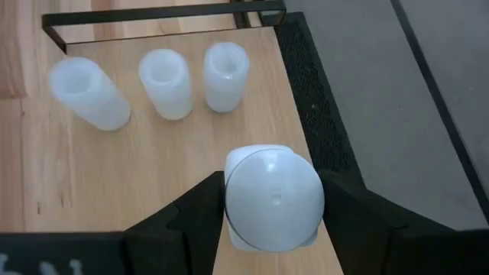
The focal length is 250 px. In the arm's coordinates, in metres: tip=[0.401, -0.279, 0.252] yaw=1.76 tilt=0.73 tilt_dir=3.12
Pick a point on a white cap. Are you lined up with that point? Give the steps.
White cap: pixel (273, 186)
Spot straight below the gripper: (271, 181)
Gap right in the picture ≈ -0.005 m
Gap up in the picture ≈ -0.006 m
Picture right, in the arm's axes = (cos(yaw), sin(yaw)) = (cos(1.76), sin(1.76)) = (-0.188, 0.982)
Picture up, in the arm's axes = (-sin(yaw), cos(yaw)) = (-0.982, -0.188)
Move = gap right × picture right + gap up × picture up = -0.005 × (-0.188, 0.982) + (-0.006) × (-0.982, -0.188) = (0.007, -0.004) m
Goal = tip + move = (0.401, -0.279) + (0.007, -0.004) = (0.408, -0.283) m
Distance to move = √(0.007² + (-0.004)²) = 0.008 m
Lined up (within 0.02 m)? 0.008 < 0.02, so yes
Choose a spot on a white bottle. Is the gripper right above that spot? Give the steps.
White bottle: pixel (84, 88)
Spot straight below the gripper: (271, 181)
Gap right in the picture ≈ -0.106 m
Gap up in the picture ≈ 0.061 m
Picture right, in the arm's axes = (cos(yaw), sin(yaw)) = (cos(1.76), sin(1.76)) = (-0.188, 0.982)
Picture up, in the arm's axes = (-sin(yaw), cos(yaw)) = (-0.982, -0.188)
Move = gap right × picture right + gap up × picture up = -0.106 × (-0.188, 0.982) + 0.061 × (-0.982, -0.188) = (-0.040, -0.116) m
Goal = tip + move = (0.401, -0.279) + (-0.040, -0.116) = (0.361, -0.395) m
Distance to move = √((-0.040)² + (-0.116)²) = 0.123 m
Lined up (within 0.02 m)? 0.123 ≥ 0.02, so no
